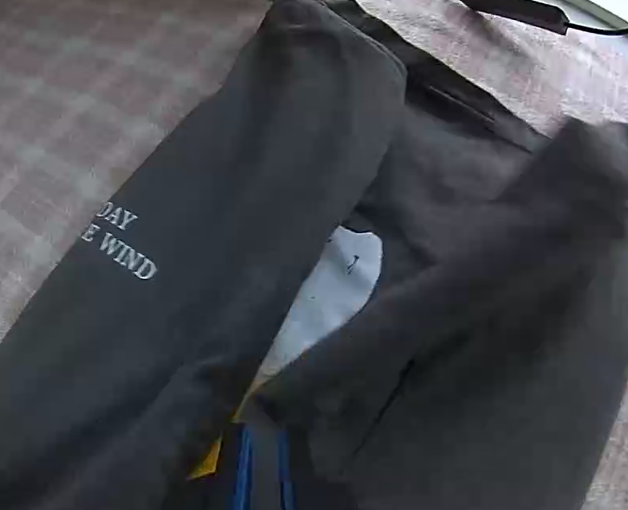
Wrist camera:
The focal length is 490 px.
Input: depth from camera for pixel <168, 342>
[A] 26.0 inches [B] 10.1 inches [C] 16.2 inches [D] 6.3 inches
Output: D
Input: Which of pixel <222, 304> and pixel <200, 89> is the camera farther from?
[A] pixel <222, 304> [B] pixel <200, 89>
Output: B
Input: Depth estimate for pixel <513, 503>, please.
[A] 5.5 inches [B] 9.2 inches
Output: A
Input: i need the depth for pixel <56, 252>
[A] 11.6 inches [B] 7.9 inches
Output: B
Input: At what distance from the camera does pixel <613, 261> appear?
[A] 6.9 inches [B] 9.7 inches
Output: A
